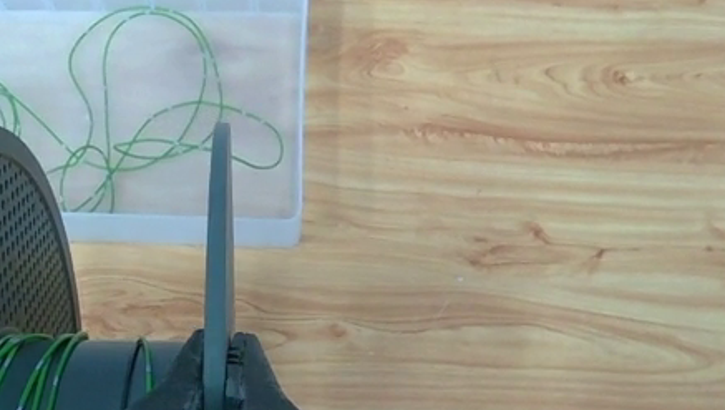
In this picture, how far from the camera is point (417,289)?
45.1 cm
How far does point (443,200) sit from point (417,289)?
6.2 cm
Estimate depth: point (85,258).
43.6 cm
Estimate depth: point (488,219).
47.0 cm
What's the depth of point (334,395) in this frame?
42.5 cm
